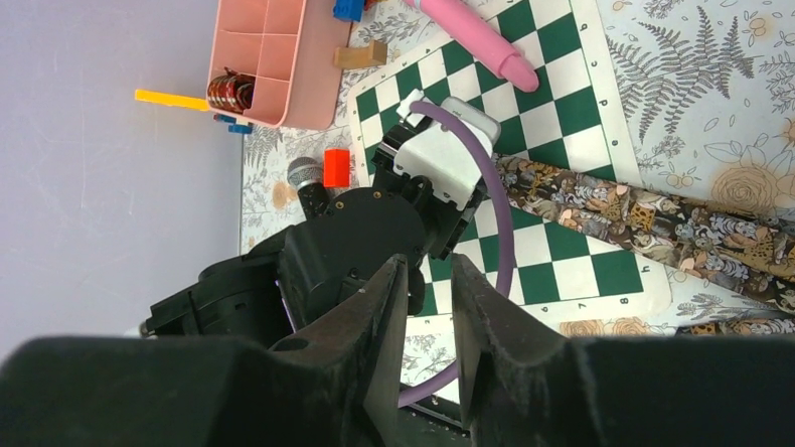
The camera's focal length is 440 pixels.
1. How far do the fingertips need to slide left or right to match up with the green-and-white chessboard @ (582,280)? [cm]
13.8 right
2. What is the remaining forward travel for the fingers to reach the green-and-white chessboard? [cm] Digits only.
12.2
